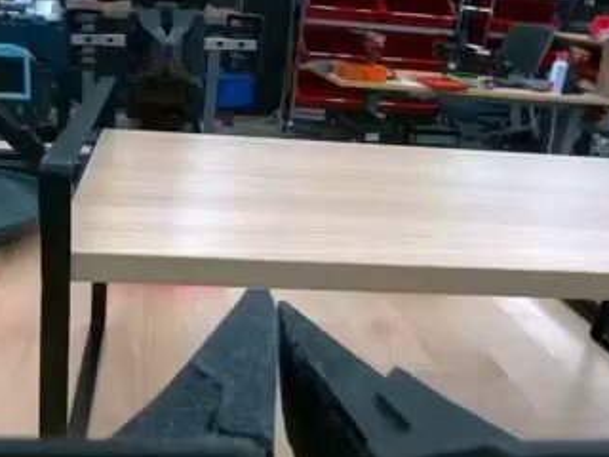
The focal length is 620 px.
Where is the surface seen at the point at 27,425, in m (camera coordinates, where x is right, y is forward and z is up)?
(-0.156, 0.330, -0.111)

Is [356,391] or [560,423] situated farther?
[560,423]

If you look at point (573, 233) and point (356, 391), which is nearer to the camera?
point (356, 391)

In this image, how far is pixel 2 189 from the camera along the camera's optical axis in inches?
23.79

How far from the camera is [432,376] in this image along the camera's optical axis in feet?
1.465

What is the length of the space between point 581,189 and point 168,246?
270mm

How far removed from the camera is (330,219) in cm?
28.5

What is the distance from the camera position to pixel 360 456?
0.064m

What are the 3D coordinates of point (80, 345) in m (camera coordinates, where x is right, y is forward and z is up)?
(-0.155, 0.410, -0.081)

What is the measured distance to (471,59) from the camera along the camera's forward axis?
11.959 feet

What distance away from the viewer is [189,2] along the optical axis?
0.565m

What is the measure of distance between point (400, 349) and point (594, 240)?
0.654ft

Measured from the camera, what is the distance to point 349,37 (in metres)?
4.301

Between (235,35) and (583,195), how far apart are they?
365 millimetres

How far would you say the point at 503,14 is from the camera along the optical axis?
444.2cm

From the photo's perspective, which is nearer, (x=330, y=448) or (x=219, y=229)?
(x=330, y=448)

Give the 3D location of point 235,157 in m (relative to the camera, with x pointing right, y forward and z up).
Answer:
(-0.044, 0.380, 0.044)

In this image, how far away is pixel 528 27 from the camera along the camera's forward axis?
3.670 metres

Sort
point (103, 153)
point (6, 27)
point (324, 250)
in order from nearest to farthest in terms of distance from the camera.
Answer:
point (324, 250)
point (103, 153)
point (6, 27)

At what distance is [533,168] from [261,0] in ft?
13.546

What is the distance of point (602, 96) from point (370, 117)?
46.01 inches

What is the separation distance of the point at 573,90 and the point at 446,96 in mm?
814

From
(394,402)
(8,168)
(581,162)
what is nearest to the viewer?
(394,402)
